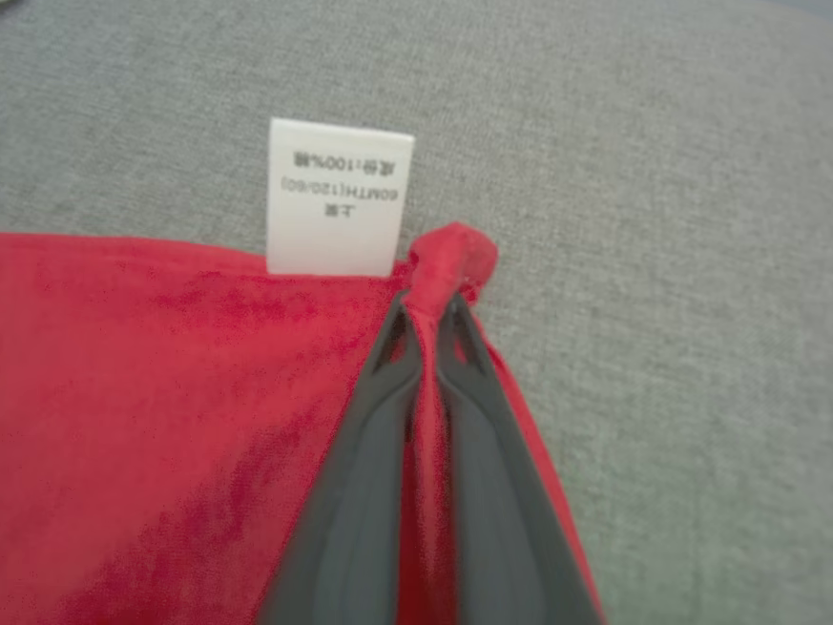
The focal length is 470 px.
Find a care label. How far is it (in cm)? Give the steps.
Pixel: (338, 197)
Opposite edges: (266, 195), (404, 201)
Size in the image = sqrt((404 - 266)^2 + (201 - 195)^2) = 138 px
Real size: about 2.5 cm
Depth = focal length * real size / size in the image = 470 * 2.5 / 138 = 8.5 cm
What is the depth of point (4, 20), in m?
0.14
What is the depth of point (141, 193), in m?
0.11
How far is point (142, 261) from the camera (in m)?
0.10
